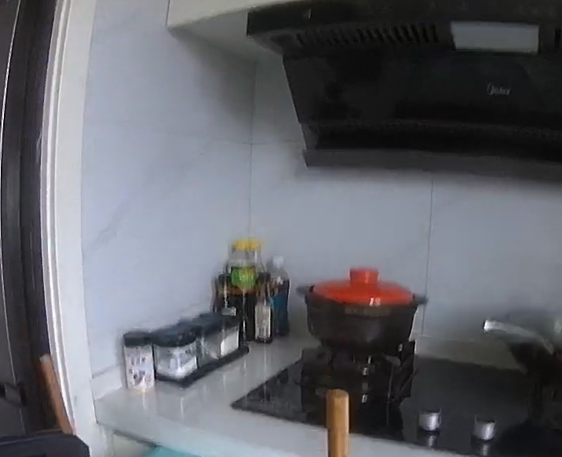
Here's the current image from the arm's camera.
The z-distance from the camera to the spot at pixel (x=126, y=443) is 0.80 m.
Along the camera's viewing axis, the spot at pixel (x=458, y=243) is 1.07 m out.
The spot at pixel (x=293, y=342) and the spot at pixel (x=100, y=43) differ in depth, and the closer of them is the spot at pixel (x=100, y=43).
